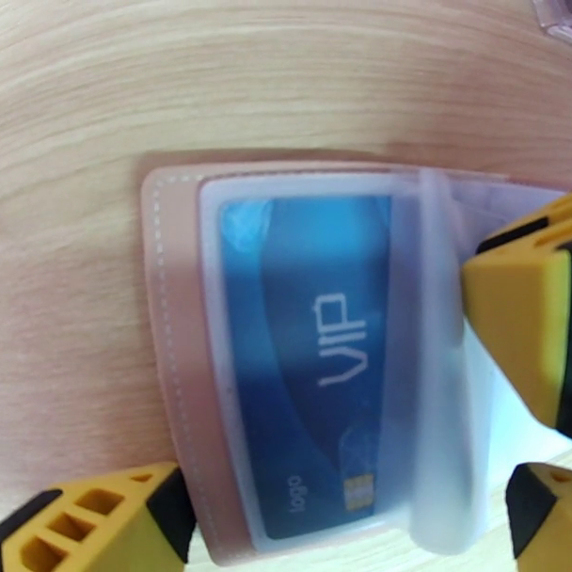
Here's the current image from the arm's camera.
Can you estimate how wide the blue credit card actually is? 36 mm.
